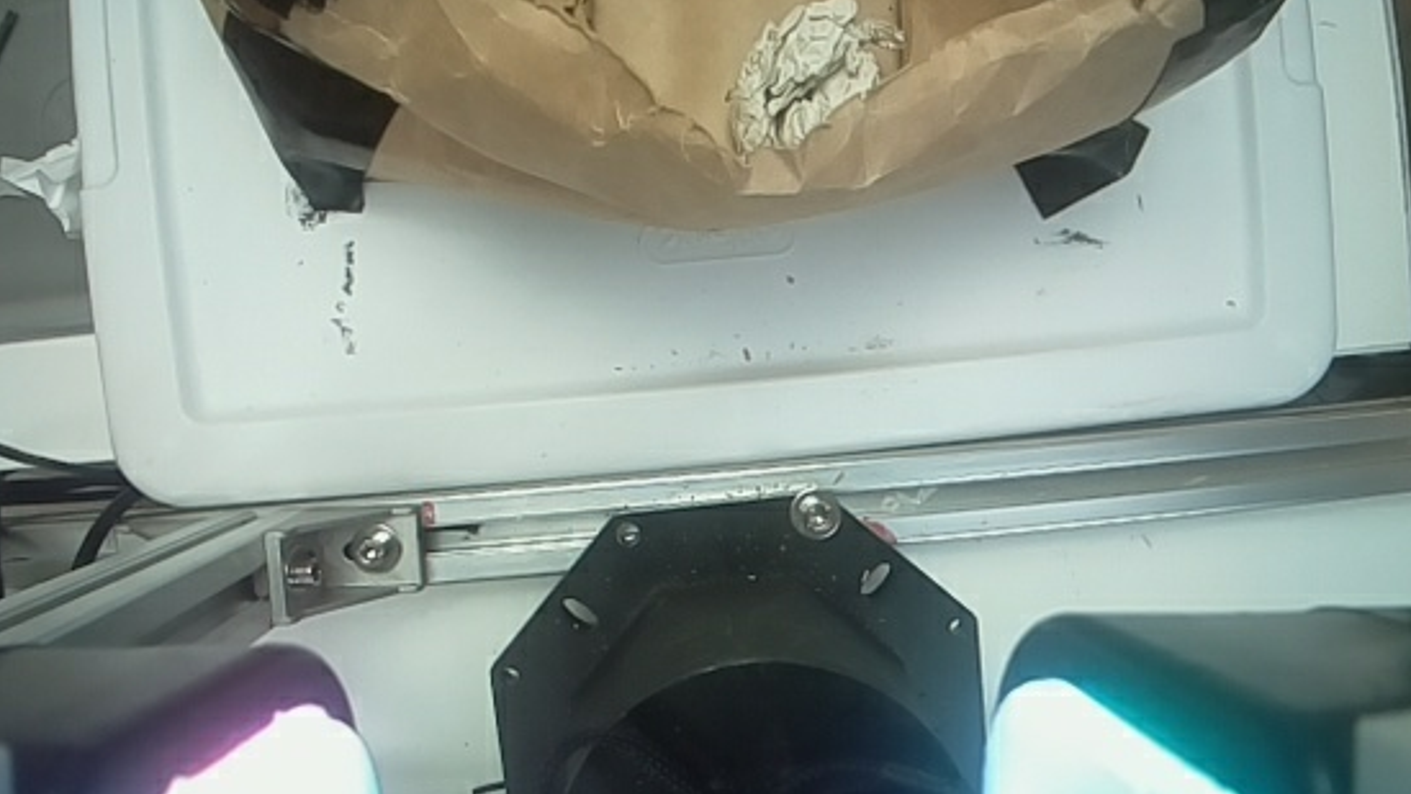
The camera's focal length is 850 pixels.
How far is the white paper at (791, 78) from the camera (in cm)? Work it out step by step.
Physical size ≈ 5.6 cm
Opposite edges: (731, 124), (866, 21)
Size in the image = sqrt((866 - 731)^2 + (124 - 21)^2) = 170 px
Distance from the camera = focal length * physical size / size in the image = 850 * 5.6 / 170 = 28.0 cm
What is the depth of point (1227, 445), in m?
0.29
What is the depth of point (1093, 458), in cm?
29.0
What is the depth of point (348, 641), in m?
0.31
